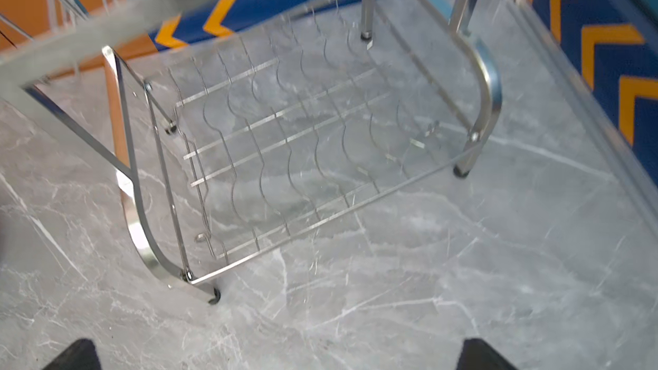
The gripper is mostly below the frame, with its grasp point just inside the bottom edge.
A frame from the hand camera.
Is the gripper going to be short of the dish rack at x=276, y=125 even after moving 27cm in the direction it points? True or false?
True
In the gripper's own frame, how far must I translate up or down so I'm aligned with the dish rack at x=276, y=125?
Down: 9.2cm
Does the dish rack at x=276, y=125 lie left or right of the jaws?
left
